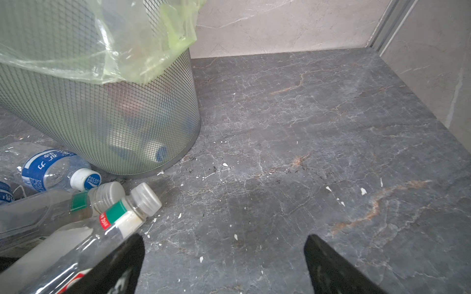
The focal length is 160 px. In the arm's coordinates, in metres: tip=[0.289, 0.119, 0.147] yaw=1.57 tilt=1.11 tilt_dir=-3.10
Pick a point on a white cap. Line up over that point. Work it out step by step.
White cap: at (148, 201)
Going straight down, the gripper lands at: (232, 260)
Gap right in the image ≈ -0.103 m
Gap up in the image ≈ 0.058 m
Image right, in the arm's axes = (cos(yaw), sin(yaw)) = (cos(1.57), sin(1.57)) = (0.001, 1.000)
Image up, in the arm's axes = (-sin(yaw), cos(yaw)) = (-1.000, 0.001)
Move = gap right × image right + gap up × image up = -0.103 × (0.001, 1.000) + 0.058 × (-1.000, 0.001) = (-0.058, -0.103) m
Goal = tip + move = (0.289, 0.119) + (-0.058, -0.103) = (0.231, 0.016) m
Distance to move = √((-0.058)² + (-0.103)²) = 0.118 m
Already lined up (within 0.02 m)? 0.118 ≥ 0.02, so no
